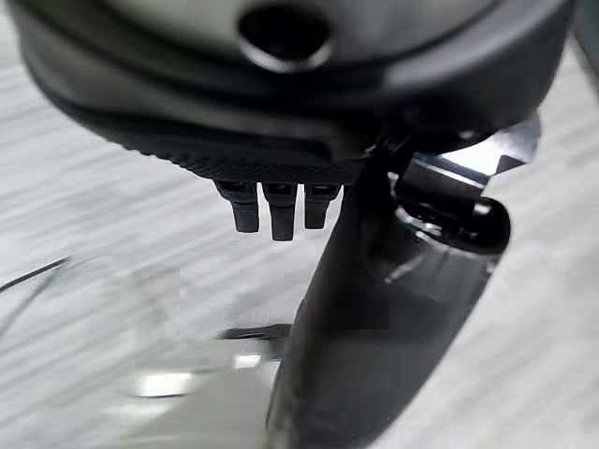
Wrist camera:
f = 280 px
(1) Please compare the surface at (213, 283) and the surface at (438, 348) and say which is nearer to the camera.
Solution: surface at (438, 348)
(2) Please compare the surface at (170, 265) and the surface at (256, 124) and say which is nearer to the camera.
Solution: surface at (256, 124)
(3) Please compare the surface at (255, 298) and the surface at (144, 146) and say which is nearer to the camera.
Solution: surface at (144, 146)
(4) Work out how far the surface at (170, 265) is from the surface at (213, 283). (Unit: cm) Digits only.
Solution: 9.8
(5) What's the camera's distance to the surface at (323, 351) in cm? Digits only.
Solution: 8.6
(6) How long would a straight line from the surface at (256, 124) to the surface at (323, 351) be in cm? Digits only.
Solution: 6.6
